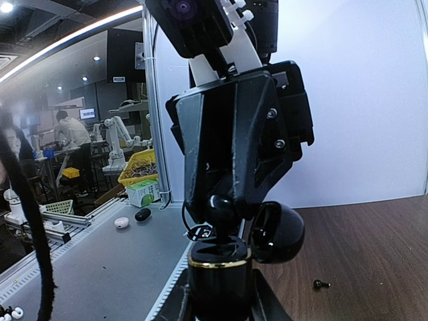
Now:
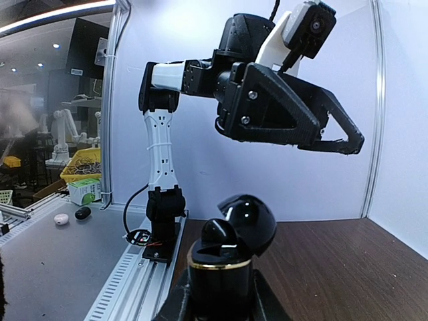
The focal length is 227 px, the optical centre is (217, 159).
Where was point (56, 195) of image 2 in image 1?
[115, 200]
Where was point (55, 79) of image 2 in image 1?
[102, 89]
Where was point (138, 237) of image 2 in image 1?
[199, 233]
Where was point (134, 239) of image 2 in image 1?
[195, 235]
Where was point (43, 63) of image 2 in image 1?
[87, 77]
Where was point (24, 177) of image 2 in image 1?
[84, 185]
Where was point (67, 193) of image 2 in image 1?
[126, 196]
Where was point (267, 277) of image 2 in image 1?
[331, 266]
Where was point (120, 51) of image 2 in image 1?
[158, 52]
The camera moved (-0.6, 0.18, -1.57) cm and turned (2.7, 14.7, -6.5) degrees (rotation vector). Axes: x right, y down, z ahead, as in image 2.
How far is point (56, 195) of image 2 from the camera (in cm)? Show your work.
Match in image 1: (115, 200)
Lens distortion: too large to triangulate
Depth by eye ≈ 75.4 cm
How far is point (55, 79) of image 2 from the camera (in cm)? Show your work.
Match in image 1: (102, 89)
Lens distortion: too large to triangulate
Depth by eye ≈ 264.5 cm
